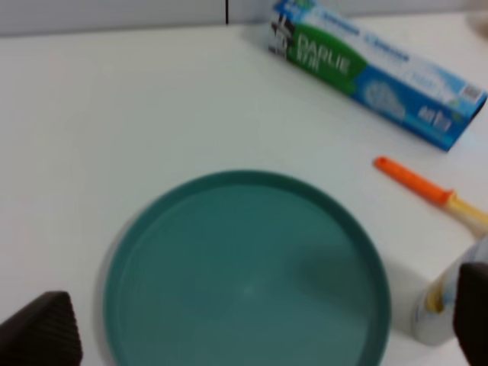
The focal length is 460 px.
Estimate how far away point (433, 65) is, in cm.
47.5
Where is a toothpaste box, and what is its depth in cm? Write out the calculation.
Position in the image: (435, 103)
Opposite edges: (272, 16), (469, 122)
Span in pixels = √((469 - 272)² + (122 - 16)²) = 224 px
True span ≈ 24.0 cm
Distance = focal length · true span / span in pixels = 460 · 24.0 / 224 = 49.3 cm
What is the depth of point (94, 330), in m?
0.359
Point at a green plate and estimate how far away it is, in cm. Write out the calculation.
Position in the image: (245, 270)
Opposite edges: (110, 268), (383, 268)
Span in pixels = 383 - 110 = 273 px
True span ≈ 22.4 cm
Distance = focal length · true span / span in pixels = 460 · 22.4 / 273 = 37.7 cm
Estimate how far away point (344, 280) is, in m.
0.386
